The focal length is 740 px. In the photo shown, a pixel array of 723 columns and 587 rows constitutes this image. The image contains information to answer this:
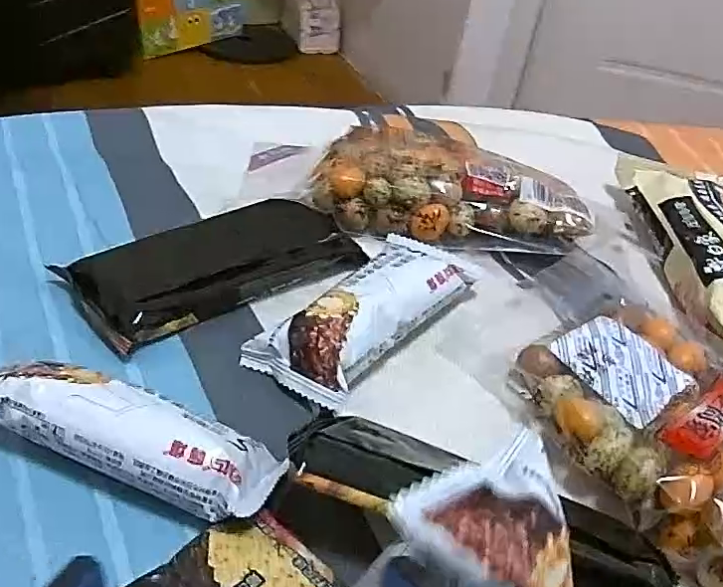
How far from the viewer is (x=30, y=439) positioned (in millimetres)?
208

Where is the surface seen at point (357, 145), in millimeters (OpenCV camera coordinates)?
(-1, -74, 367)

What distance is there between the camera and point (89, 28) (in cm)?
132.8

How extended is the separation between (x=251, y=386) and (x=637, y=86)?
1399mm

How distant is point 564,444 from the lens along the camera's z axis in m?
0.251

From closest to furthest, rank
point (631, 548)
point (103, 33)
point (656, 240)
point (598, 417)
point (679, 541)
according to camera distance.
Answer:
point (631, 548) < point (679, 541) < point (598, 417) < point (656, 240) < point (103, 33)

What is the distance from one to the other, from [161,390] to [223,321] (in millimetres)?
44

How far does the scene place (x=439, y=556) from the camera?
14.7 centimetres

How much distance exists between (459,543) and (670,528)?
118 mm

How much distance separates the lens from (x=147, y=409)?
0.213 metres

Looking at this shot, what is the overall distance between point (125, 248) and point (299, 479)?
0.139 m

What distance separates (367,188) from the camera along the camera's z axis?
1.101ft

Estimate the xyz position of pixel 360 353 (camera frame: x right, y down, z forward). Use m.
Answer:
(0.000, 0.021, 0.260)

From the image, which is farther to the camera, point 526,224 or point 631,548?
point 526,224

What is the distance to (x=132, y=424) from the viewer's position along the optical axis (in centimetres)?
20.7

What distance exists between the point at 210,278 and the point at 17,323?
3.08 inches

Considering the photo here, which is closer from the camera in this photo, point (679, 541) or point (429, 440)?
point (679, 541)

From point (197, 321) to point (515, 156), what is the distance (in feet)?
0.808

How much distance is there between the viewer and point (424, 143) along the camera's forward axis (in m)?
0.380

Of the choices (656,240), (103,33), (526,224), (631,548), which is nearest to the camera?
(631,548)

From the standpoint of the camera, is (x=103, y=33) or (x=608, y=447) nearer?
(x=608, y=447)

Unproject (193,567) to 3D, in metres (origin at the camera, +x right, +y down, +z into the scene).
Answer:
(-0.045, 0.074, 0.188)

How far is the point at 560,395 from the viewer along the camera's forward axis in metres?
0.258
